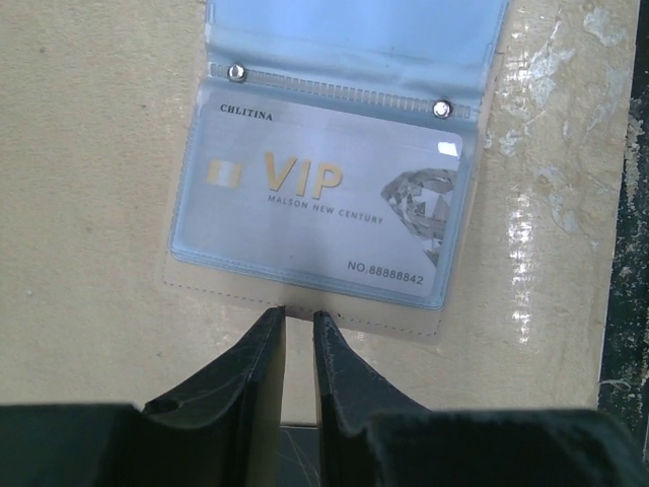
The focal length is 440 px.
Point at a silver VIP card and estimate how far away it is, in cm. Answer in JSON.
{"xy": [325, 190], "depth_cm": 15.0}
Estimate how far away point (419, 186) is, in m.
0.15
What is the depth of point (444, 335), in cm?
17.5
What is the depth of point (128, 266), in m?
0.18
